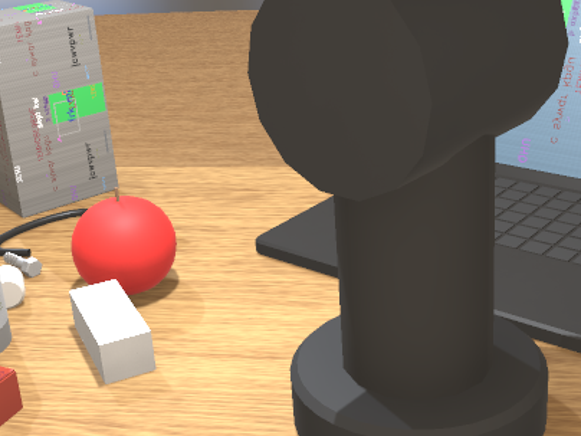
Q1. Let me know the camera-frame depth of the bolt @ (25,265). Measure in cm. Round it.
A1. 69 cm

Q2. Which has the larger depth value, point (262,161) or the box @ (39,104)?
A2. point (262,161)

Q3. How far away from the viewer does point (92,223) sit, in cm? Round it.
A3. 63 cm

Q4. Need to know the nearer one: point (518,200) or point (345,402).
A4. point (345,402)

